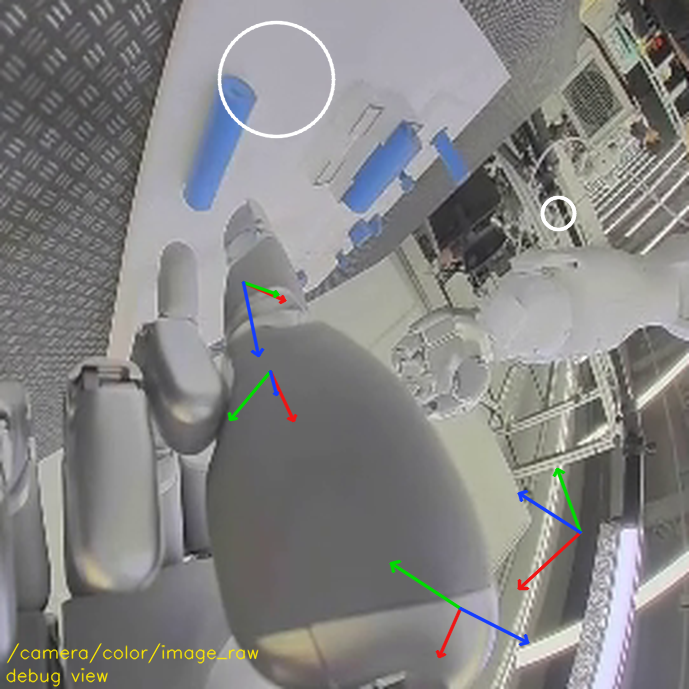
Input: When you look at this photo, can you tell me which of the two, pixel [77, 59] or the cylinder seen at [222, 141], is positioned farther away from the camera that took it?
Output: The cylinder seen at [222, 141].
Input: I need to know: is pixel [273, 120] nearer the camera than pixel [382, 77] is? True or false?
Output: True.
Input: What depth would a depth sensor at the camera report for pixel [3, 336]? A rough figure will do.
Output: About 11 centimetres.
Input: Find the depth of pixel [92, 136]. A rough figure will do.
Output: About 9 centimetres.
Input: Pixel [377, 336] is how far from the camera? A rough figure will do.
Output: About 157 centimetres.
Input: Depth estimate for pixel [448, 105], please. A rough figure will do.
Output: About 28 centimetres.
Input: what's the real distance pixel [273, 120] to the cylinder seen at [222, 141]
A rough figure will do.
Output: About 5 centimetres.
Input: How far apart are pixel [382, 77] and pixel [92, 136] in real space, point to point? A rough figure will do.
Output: About 16 centimetres.
